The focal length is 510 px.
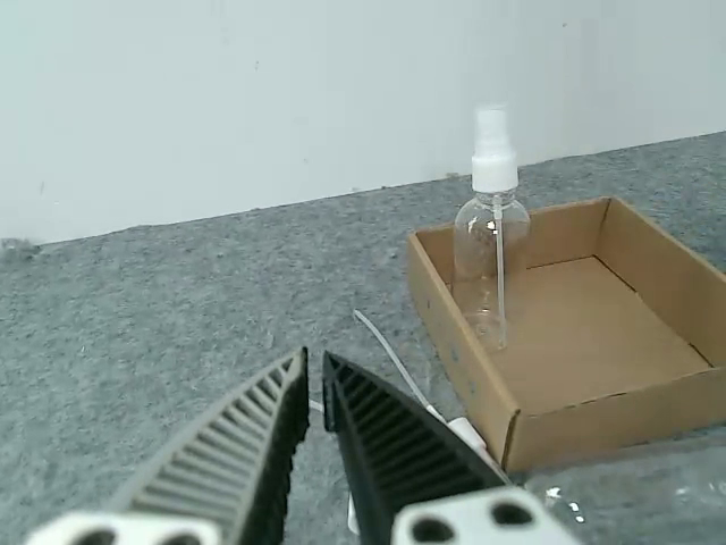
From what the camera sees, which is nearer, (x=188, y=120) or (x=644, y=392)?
(x=644, y=392)

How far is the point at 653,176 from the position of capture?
1.613ft

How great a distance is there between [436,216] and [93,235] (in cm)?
31.9

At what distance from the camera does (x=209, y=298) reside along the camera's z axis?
1.223 feet

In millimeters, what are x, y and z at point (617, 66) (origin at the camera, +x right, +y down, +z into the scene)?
(254, -212, 511)

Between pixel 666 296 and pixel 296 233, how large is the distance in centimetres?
27.6

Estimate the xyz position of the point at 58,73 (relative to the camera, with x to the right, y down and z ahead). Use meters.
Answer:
(-0.241, -0.164, 0.408)

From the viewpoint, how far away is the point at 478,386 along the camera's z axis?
25.6 cm

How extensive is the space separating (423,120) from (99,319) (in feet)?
1.074

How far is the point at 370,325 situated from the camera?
33.8 centimetres

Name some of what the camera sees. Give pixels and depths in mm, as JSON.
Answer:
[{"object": "bottle", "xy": [490, 243], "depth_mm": 294}, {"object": "box", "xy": [590, 329], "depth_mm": 316}]

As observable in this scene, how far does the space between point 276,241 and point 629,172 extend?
35.0 centimetres

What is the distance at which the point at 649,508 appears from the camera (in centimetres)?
21.7

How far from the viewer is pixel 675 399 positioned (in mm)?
238

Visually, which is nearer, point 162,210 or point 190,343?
point 190,343

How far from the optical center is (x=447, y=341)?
11.45 inches

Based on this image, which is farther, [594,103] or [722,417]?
[594,103]

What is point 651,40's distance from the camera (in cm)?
50.0
